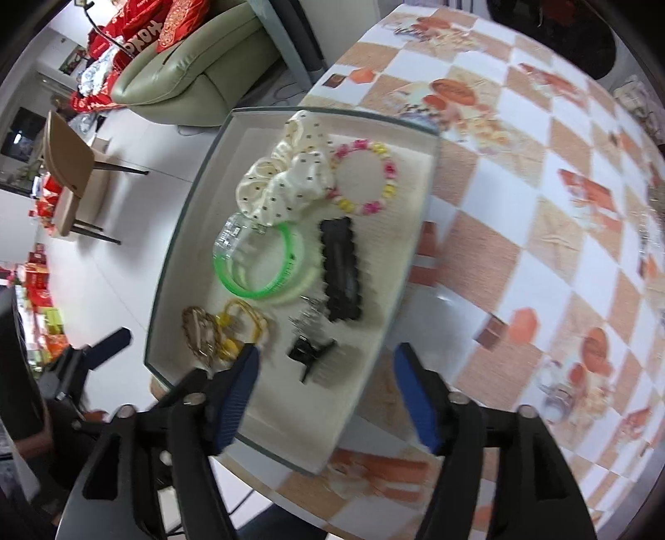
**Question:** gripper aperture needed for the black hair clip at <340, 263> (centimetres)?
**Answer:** 2.5 cm.

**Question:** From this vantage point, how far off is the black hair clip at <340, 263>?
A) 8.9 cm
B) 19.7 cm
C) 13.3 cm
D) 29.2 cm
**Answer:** B) 19.7 cm

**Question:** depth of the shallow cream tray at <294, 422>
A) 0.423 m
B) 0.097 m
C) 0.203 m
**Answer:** C) 0.203 m

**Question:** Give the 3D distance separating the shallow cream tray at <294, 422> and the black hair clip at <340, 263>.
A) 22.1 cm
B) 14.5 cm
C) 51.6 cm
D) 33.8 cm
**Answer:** B) 14.5 cm

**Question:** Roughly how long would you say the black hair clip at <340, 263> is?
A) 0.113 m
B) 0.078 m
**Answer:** B) 0.078 m

